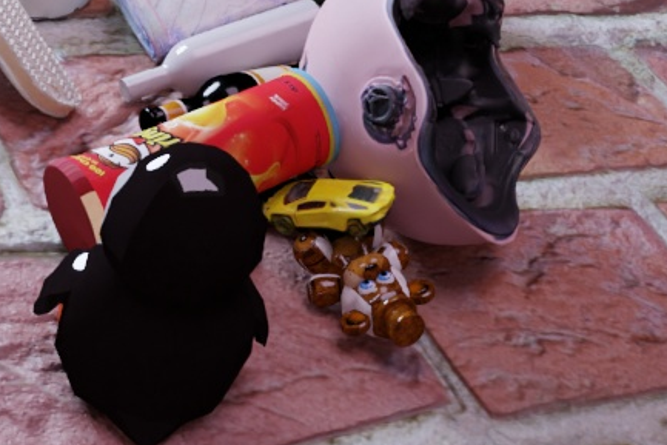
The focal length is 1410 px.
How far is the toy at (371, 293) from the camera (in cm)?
105.9
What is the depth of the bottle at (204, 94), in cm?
121.6
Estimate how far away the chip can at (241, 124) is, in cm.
106.1
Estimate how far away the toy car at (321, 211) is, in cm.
107.2
